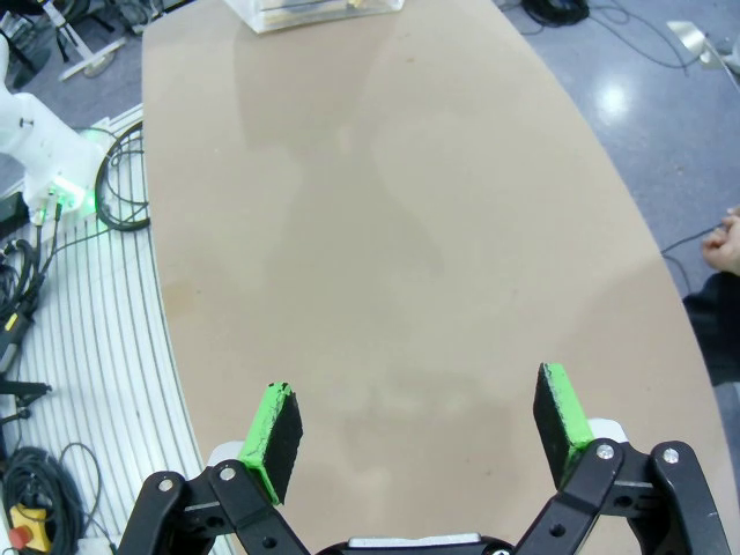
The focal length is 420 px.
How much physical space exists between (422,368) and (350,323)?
0.085m

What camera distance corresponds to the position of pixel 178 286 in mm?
444

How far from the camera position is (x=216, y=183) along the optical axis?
480 millimetres

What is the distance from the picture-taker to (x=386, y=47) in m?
0.547

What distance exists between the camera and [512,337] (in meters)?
0.414

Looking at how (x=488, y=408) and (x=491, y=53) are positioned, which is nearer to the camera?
(x=488, y=408)

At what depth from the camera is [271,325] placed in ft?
1.387

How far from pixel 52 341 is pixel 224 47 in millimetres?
545

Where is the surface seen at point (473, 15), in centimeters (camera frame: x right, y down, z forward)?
(15.7, -43.7, 57.4)

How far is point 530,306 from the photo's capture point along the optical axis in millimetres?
423

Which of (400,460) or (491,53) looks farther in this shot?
(491,53)

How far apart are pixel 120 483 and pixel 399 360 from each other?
0.430 metres

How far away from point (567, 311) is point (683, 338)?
0.164 m

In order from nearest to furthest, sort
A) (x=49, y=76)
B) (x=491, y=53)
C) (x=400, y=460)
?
(x=400, y=460), (x=491, y=53), (x=49, y=76)

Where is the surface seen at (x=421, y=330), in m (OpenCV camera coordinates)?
(0.045, 0.046, 0.418)

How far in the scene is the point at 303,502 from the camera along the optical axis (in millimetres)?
368

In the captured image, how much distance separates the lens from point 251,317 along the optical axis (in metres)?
0.426

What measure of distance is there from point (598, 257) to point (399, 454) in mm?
308

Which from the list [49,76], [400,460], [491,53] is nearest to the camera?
[400,460]

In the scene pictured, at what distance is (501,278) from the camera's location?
433mm

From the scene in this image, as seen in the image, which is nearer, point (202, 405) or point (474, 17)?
point (202, 405)

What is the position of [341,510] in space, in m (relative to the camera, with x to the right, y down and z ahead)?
(-0.034, 0.218, 0.364)

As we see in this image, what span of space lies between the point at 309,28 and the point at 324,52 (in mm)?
72
